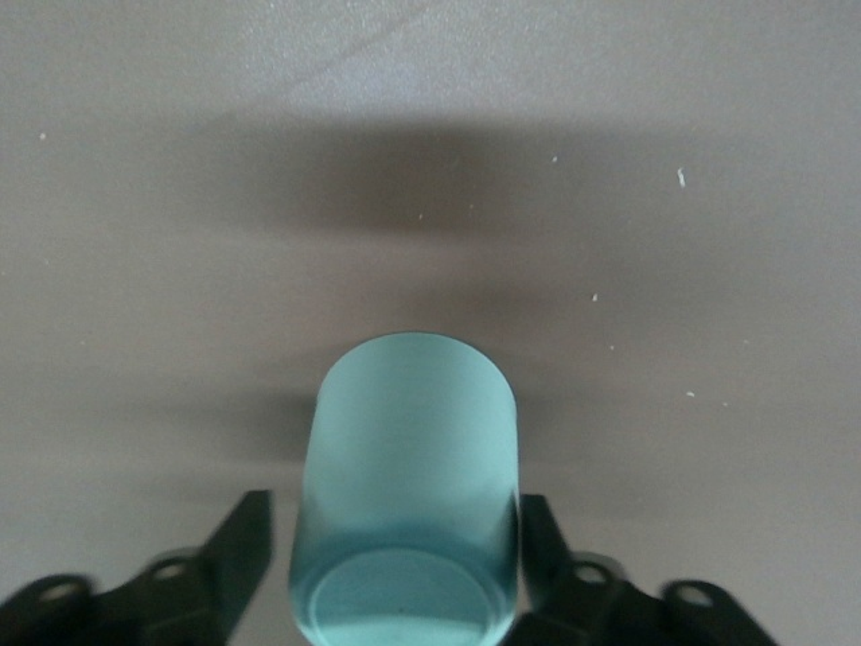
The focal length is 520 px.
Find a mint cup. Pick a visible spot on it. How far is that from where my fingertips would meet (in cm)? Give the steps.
Where the fingertips would meet: pixel (399, 514), depth ≈ 16.4 cm
Mint cup: pixel (405, 559), depth ≈ 11.8 cm
Forward = object depth - fingertip depth = 11.8 - 16.4 = -4.6 cm
Right of the fingertips ≈ 0.4 cm
Down from the fingertips ≈ -0.6 cm
Distance = √(forward² + right² + down²) = √((-4.6)² + 0.4² + (-0.6)²) = 4.7 cm
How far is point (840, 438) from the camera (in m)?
0.198
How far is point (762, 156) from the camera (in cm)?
15.7
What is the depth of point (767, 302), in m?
0.176
